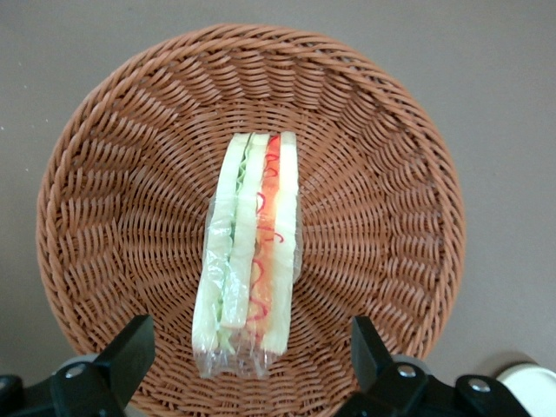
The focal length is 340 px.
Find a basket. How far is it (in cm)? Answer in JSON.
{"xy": [128, 187], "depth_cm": 26.7}
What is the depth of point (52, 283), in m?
0.23
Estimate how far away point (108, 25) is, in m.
0.26
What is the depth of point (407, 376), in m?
0.10
